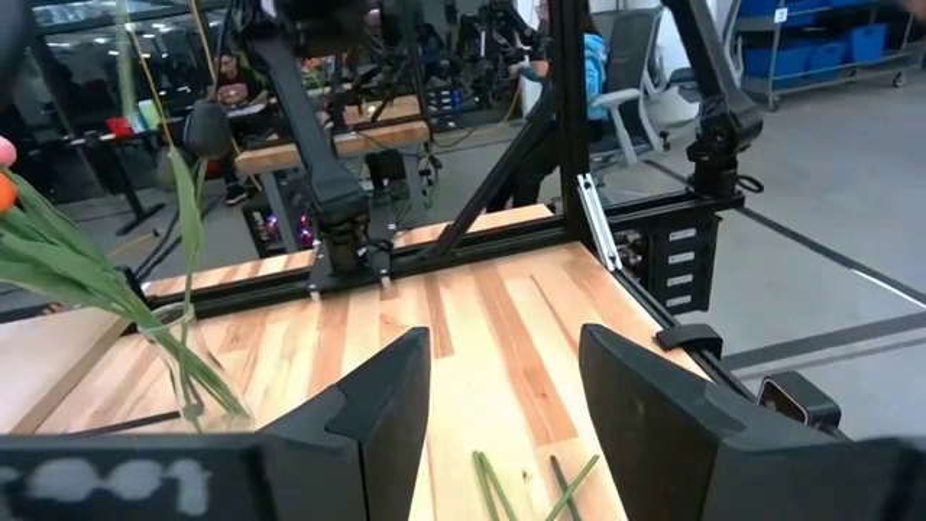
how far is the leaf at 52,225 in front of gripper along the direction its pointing roughly 0.229 meters
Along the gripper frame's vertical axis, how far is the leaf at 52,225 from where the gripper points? 0.032 meters down
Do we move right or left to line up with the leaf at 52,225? left
